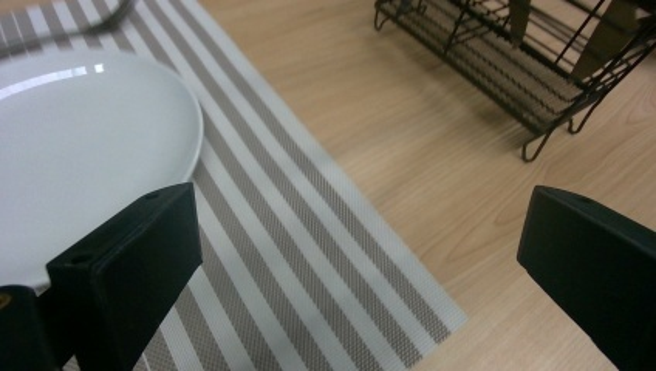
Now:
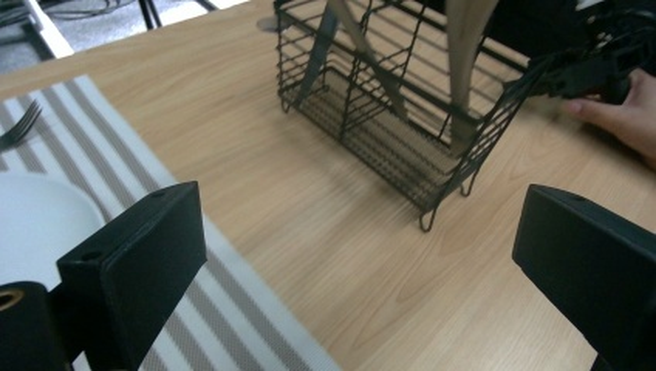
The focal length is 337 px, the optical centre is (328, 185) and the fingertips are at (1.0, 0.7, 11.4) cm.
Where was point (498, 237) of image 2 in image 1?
[610, 179]
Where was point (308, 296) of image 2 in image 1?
[400, 204]
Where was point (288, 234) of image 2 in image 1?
[380, 144]
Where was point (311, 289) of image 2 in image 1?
[404, 199]
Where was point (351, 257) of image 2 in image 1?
[446, 175]
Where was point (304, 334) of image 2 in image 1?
[395, 239]
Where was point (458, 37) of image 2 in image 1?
out of view
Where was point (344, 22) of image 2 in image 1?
out of view
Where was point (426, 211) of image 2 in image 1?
[538, 136]
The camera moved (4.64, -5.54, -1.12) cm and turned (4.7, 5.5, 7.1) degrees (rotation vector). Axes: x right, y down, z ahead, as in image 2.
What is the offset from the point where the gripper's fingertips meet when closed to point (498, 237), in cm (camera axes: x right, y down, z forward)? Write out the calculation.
In image 1: (610, 179)
Lens distortion: small
Without the rotation = (610, 179) rotated by (-4.7, -5.5, -7.1) degrees = (558, 176)
Shift in y = 176 - 237 = -61 px
Pixels from centre = 176 - 185 = -9 px
Depth = (focal length * move down - pixels from centre * move ahead) / shift = (337 * (-5.54) - (-9) * (-1.12)) / (-61) = (-1866.98 - 10.08) / (-61) = -1877.06 / (-61) = 30.8 cm
Right of the camera ≈ 15.7 cm
Down from the camera ≈ 4.7 cm
From the fingertips = (right, down, depth) - fingertips = (15.7, 4.7, 30.8) - (1.0, 0.7, 11.4) = (14.7, 4.0, 19.4) cm
Between the fingers? no
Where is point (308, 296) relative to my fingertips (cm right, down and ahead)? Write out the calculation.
In image 1: (400, 204)
Lens distortion: small
Without the rotation = (400, 204) rotated by (-4.7, -5.5, -7.1) degrees = (371, 224)
Shift in y = 224 - 296 = -72 px
Pixels from centre = 224 - 185 = 39 px
Depth = (focal length * move down - pixels from centre * move ahead) / shift = (337 * (-5.54) - 39 * (-1.12)) / (-72) = (-1866.98 - (-43.68)) / (-72) = -1823.3 / (-72) = 25.3 cm
Right of the camera = (x - centre x) * depth / focal length = (308 - 328) * 25.3 / 337 = -1.5 cm
Down from the camera = (y - centre y) * depth / focal length = (296 - 185) * 25.3 / 337 = 8.3 cm
From the fingertips = (right, down, depth) - fingertips = (-1.5, 8.3, 25.3) - (1.0, 0.7, 11.4) = (-2.5, 7.6, 13.9) cm
Between the fingers? no
